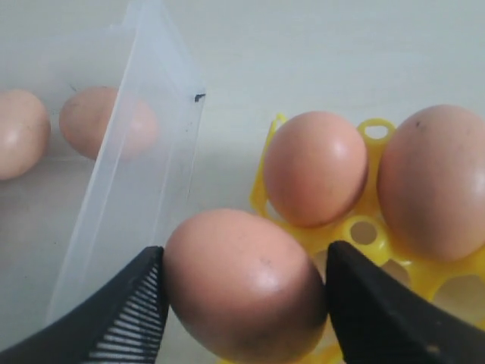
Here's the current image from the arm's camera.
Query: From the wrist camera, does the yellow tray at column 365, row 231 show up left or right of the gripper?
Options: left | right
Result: right
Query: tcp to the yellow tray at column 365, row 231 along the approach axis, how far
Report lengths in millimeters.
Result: 21 millimeters
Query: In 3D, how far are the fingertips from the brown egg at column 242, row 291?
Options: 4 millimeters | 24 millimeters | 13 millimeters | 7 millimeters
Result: 24 millimeters
